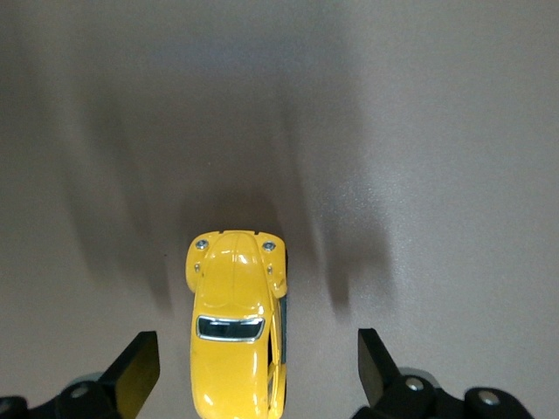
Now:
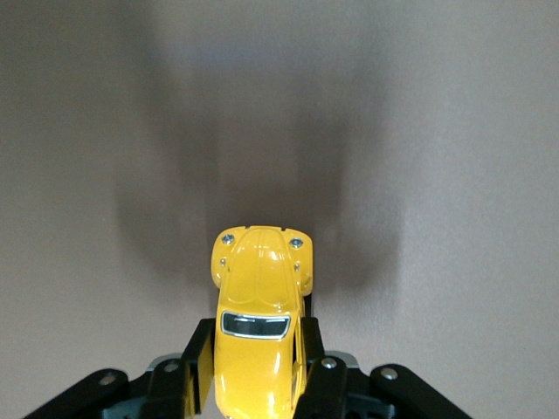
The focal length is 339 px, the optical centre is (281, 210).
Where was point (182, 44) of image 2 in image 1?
[177, 312]
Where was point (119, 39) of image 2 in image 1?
[122, 316]
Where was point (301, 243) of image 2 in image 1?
moved
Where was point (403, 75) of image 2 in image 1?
[372, 308]
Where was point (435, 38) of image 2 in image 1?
[391, 276]
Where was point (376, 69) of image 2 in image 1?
[348, 307]
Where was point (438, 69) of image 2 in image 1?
[400, 299]
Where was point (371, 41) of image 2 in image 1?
[338, 287]
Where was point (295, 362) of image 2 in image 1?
moved
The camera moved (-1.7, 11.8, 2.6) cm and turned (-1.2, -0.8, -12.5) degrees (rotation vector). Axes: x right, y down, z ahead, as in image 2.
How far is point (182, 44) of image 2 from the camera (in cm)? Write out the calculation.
Match in image 1: (177, 312)
Lens distortion: small
With the camera's turn undone = (177, 312) rotated by (1.2, 0.8, 12.5) degrees = (164, 280)
Disparity in y = 280 − 44 = 236 px
Pixels from centre = 280 − 210 = 70 px
Depth = (focal length × move down − pixels from centre × move ahead) / disparity = (339 × 11.8 − 70 × 2.6) / 236 = (4000.2 − 182) / 236 = 3818.2 / 236 = 16.2 cm
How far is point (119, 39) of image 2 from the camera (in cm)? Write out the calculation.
Match in image 1: (122, 316)
Lens distortion: small
With the camera's turn undone = (122, 316) rotated by (1.2, 0.8, 12.5) degrees = (110, 272)
Disparity in y = 272 − 39 = 233 px
Pixels from centre = 272 − 210 = 62 px
Depth = (focal length × move down − pixels from centre × move ahead) / disparity = (339 × 11.8 − 62 × 2.6) / 233 = (4000.2 − 161.2) / 233 = 3839 / 233 = 16.5 cm
